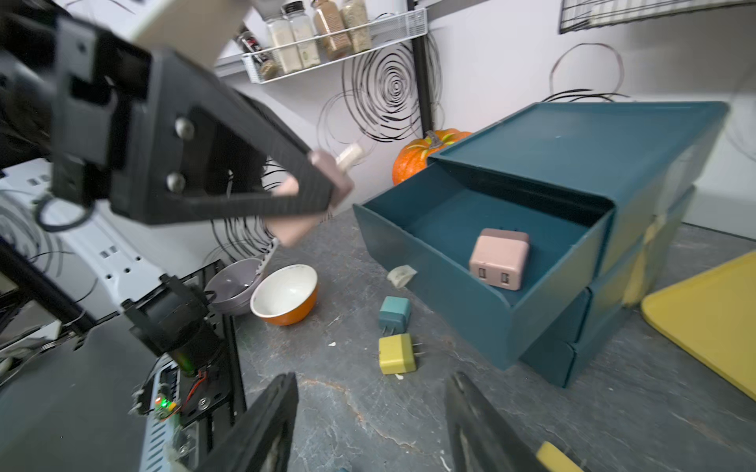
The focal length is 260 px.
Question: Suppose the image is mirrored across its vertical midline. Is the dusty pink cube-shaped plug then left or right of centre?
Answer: left

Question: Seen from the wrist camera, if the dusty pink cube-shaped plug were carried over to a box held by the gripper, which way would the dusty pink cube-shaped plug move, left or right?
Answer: left

